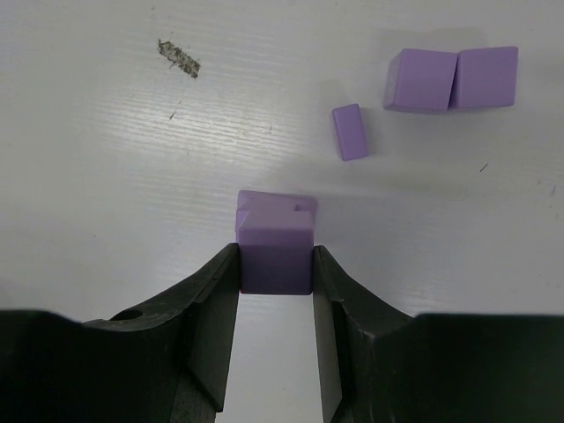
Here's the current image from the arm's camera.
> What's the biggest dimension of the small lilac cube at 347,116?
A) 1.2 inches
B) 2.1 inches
A) 1.2 inches
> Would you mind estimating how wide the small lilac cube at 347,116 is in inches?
0.6 inches
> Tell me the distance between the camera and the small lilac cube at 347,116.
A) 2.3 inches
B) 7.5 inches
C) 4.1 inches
B) 7.5 inches
